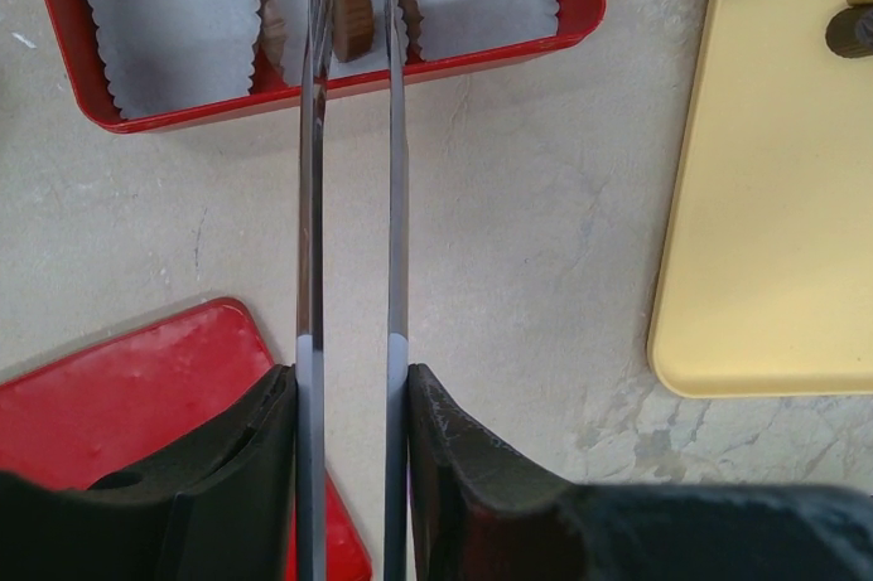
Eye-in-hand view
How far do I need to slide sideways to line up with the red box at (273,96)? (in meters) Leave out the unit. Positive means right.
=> -0.033
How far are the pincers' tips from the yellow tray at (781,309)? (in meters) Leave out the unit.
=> 0.301
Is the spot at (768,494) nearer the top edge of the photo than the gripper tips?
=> no
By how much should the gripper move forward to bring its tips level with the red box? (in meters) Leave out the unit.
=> 0.106
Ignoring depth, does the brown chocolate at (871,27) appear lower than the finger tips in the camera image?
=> no
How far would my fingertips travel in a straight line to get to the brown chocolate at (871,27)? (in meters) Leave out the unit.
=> 0.315
